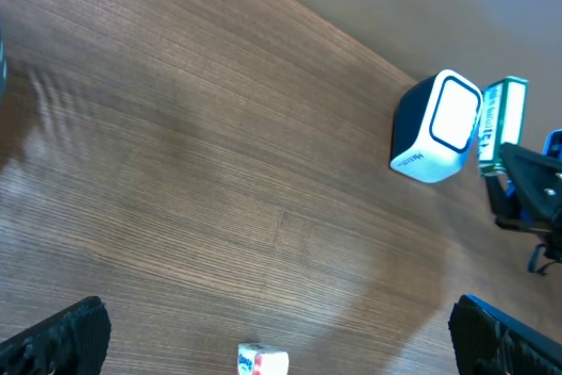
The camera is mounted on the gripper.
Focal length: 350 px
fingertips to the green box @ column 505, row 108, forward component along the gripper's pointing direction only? 28.2 centimeters.
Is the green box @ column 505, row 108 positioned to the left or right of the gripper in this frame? Right.
